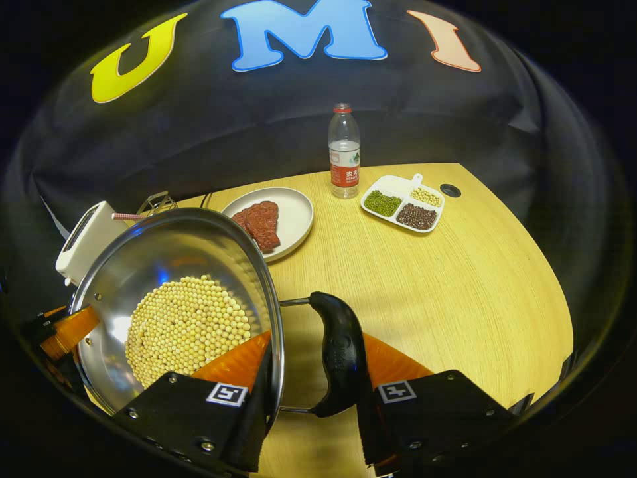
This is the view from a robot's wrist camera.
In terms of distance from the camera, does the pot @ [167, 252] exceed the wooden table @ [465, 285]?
No.
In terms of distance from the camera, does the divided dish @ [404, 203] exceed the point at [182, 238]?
Yes.
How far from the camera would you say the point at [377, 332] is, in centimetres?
Roughly 24.3 cm.
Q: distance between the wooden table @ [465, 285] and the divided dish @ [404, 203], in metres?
That's roughly 0.215 m.
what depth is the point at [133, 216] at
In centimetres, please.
That's 31.7 cm.
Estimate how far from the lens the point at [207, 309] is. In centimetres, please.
Its depth is about 16.2 cm.
